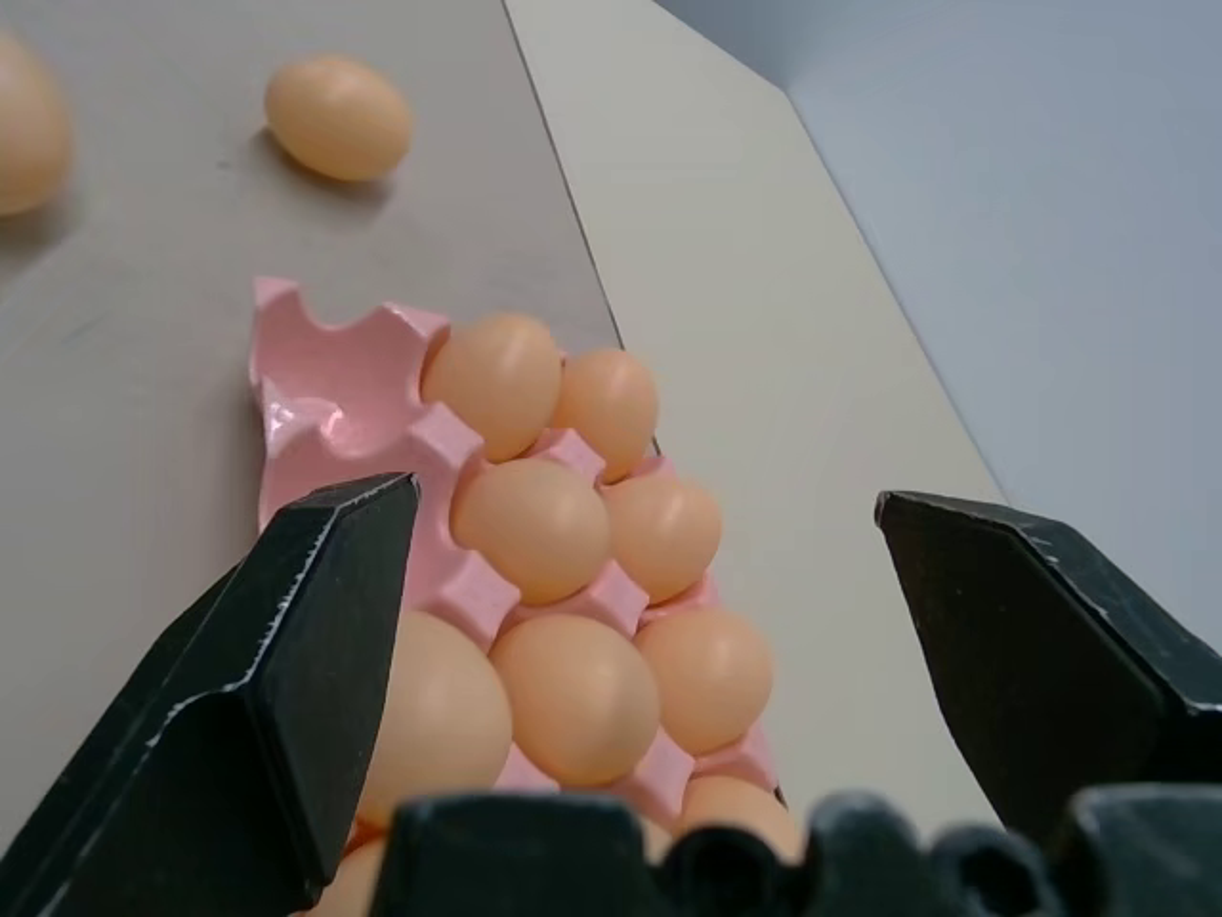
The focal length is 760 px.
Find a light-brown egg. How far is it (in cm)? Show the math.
Position in the image: (337, 115)
Endpoints: (311, 169), (363, 65)
Apparent size = sqrt((363 - 311)^2 + (169 - 65)^2) = 116 px
Real size: about 3.9 cm
Distance from the camera = focal length * real size / apparent size = 760 * 3.9 / 116 = 25.6 cm
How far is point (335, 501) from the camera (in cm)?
7.6
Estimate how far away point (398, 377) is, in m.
0.214
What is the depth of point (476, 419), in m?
0.211
